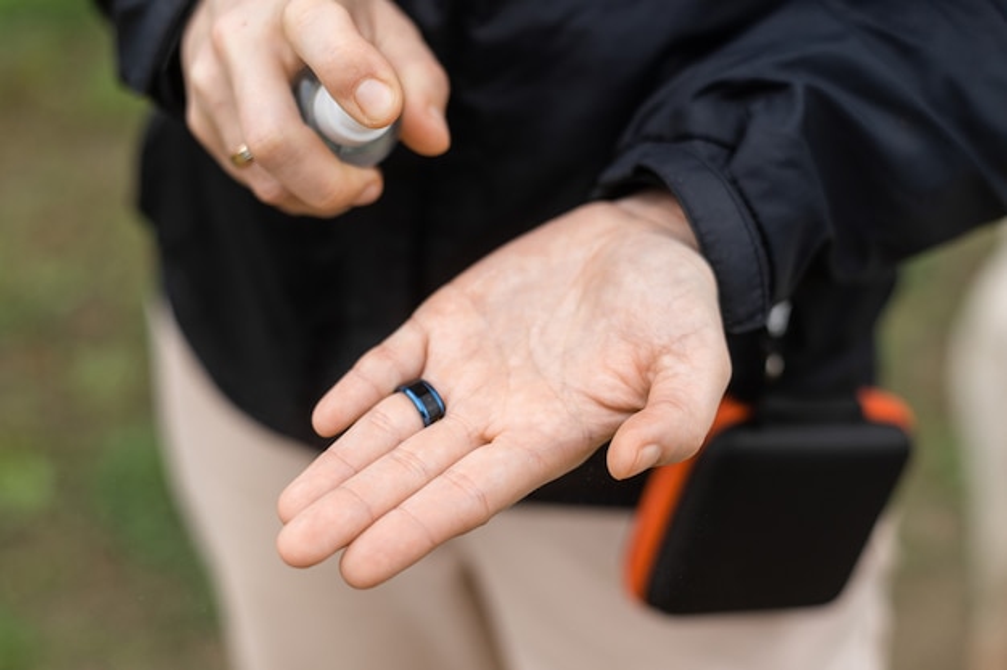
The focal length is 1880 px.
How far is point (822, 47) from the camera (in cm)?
66.0
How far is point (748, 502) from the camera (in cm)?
70.3
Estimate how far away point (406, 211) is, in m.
0.720
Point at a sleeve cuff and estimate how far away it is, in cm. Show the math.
Position in the image: (706, 220)
Edge pixels: (650, 142), (768, 312)
Size in the image = √((768 − 650)² + (312 − 142)²) = 207 px
Actual size ≈ 7.1 cm
Depth = focal length × actual size / size in the image = 1880 × 7.1 / 207 = 64.5 cm
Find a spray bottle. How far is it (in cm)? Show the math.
Position in the image: (341, 126)
Edge pixels: (295, 85), (383, 159)
Size in the image = √((383 − 295)² + (159 − 85)²) = 115 px
Actual size ≈ 4.0 cm
Depth = focal length × actual size / size in the image = 1880 × 4.0 / 115 = 65.4 cm
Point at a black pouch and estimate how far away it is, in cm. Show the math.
Position in the image: (768, 505)
Edge pixels: (632, 592), (909, 415)
Size in the image = √((909 − 632)² + (592 − 415)²) = 329 px
Actual size ≈ 12.3 cm
Depth = focal length × actual size / size in the image = 1880 × 12.3 / 329 = 70.3 cm
